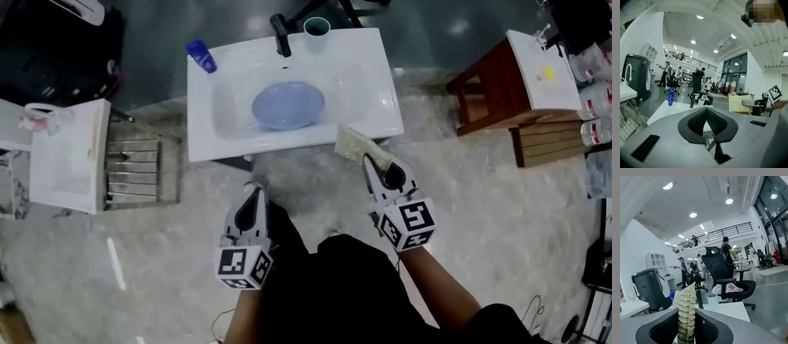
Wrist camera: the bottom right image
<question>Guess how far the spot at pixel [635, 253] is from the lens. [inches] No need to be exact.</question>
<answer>74 inches, roughly.</answer>
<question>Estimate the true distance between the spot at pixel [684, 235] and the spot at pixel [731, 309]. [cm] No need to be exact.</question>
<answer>Just about 678 centimeters.</answer>
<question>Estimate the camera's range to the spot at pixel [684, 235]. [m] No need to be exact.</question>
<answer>I'd say 6.42 meters.</answer>
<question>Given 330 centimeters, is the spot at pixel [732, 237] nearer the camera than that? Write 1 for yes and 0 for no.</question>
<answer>0</answer>
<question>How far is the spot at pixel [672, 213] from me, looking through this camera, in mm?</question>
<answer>Estimated at 4238 millimeters.</answer>
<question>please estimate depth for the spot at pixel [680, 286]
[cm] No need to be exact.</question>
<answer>Estimated at 328 centimeters.</answer>
